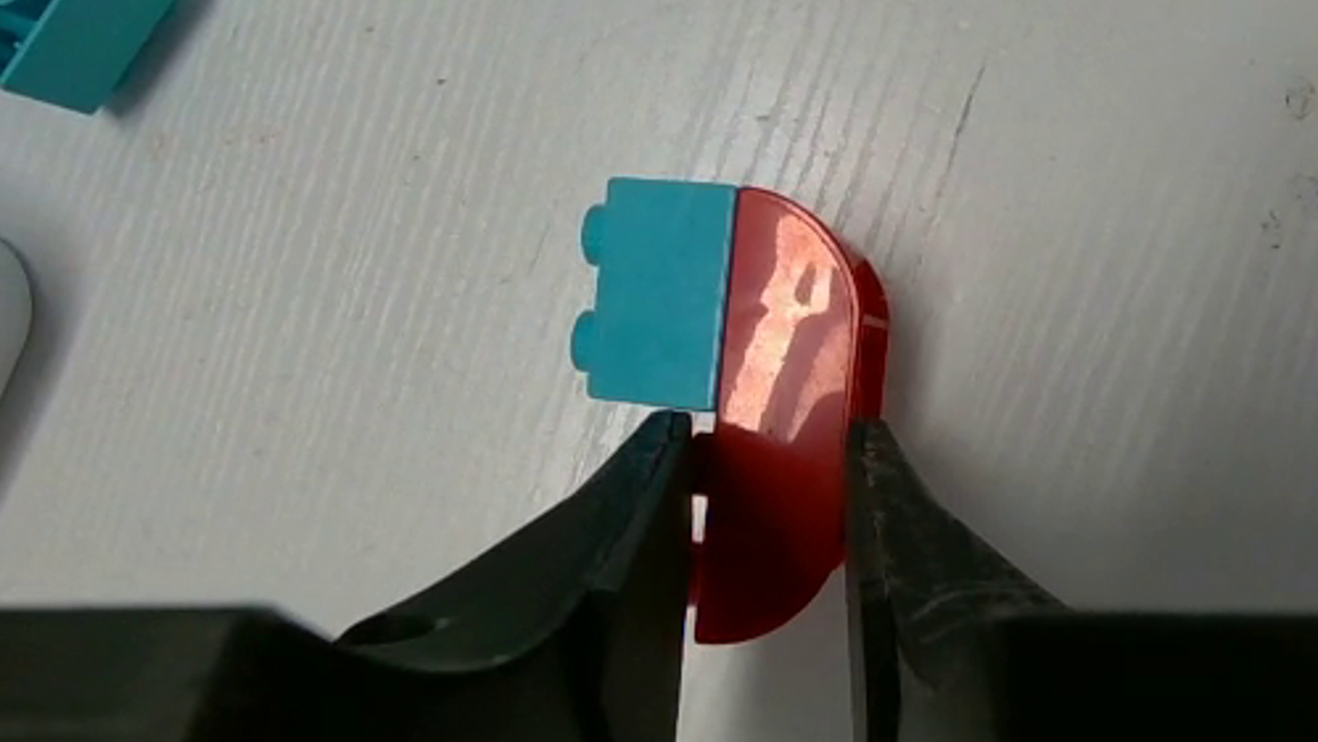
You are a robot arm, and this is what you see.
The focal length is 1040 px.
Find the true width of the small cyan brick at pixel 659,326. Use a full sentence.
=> Width-wise, the small cyan brick at pixel 659,326 comes in at 0.018 m.
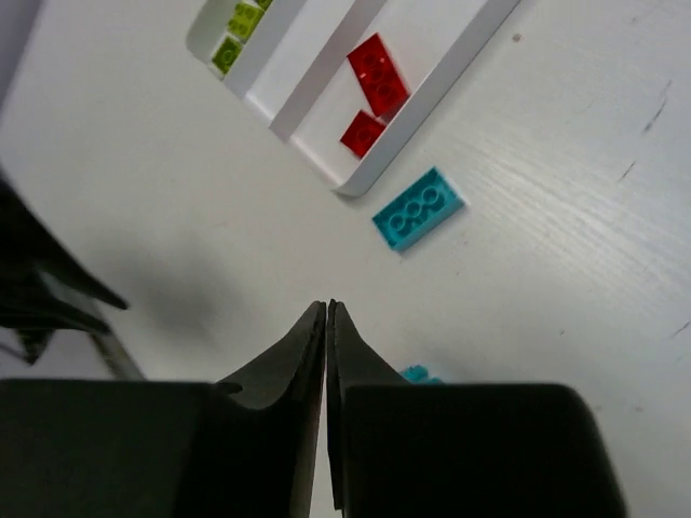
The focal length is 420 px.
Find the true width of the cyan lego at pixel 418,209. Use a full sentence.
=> Width-wise, the cyan lego at pixel 418,209 comes in at 0.036 m.
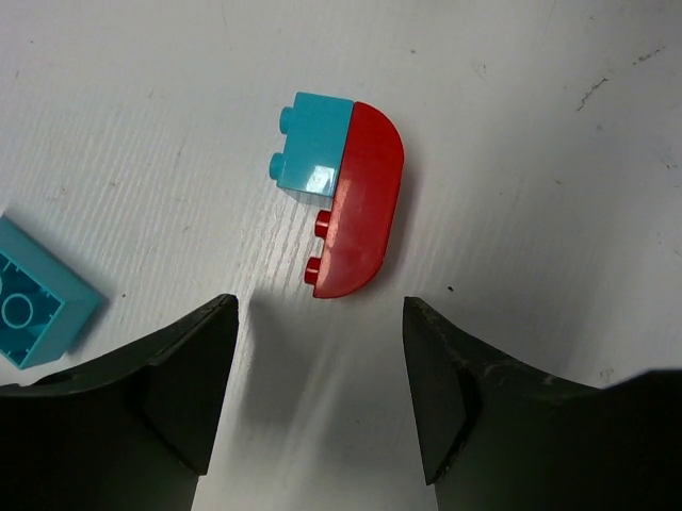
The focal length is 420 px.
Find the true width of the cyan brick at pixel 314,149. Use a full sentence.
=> Width-wise, the cyan brick at pixel 314,149 comes in at 0.020 m.
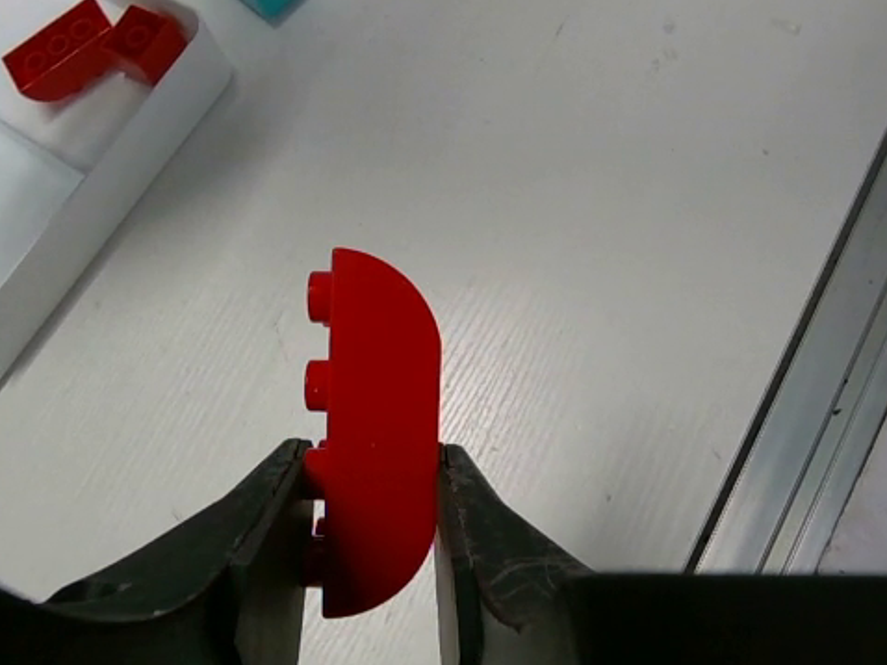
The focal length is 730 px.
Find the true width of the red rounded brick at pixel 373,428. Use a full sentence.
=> Width-wise, the red rounded brick at pixel 373,428 comes in at 0.019 m.
